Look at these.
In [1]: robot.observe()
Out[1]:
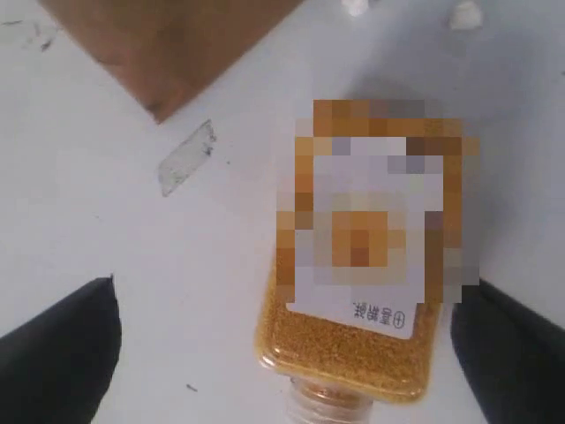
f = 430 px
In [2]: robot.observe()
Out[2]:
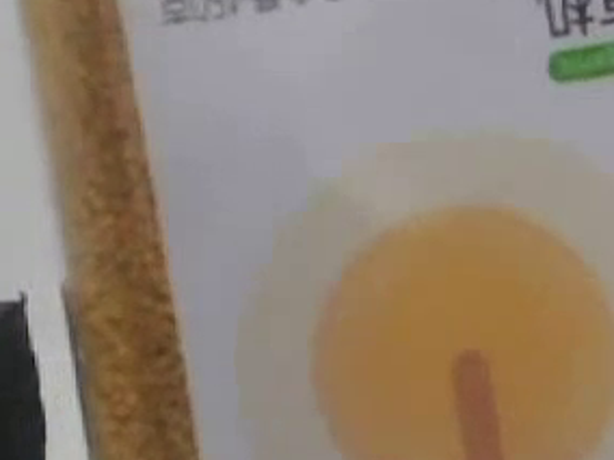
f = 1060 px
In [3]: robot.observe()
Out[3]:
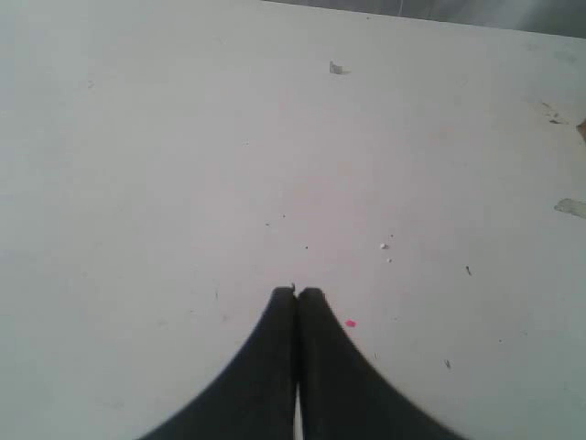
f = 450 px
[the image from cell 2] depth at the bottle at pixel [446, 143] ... 10.6 centimeters
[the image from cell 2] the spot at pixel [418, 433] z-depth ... 11.0 centimeters
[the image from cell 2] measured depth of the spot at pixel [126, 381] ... 11.2 centimeters
